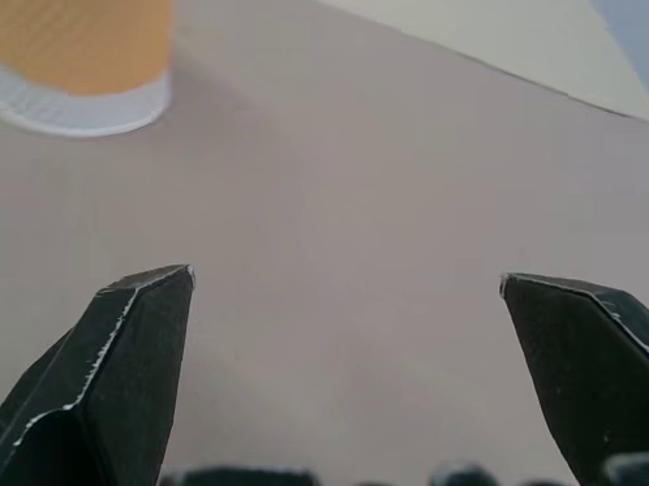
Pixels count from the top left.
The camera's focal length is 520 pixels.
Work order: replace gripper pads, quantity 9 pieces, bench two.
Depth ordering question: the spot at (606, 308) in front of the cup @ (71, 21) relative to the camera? yes
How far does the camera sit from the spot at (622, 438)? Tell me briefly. 0.068 m.
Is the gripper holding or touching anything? No, the gripper's jaws are open with nothing between them.
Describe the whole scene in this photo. Two dark gripper jaws with worn, pale edges reach in from the bottom over a plain greyish-beige surface. An orange and white cup, only partly in view, stands at the upper left. A flat cream-coloured area with a dark edge fills part of the upper right, with a bluish patch in the corner.
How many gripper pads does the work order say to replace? The work order says to replace 9 pieces.
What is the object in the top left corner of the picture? It is the lower part of an orange cup with a white base.
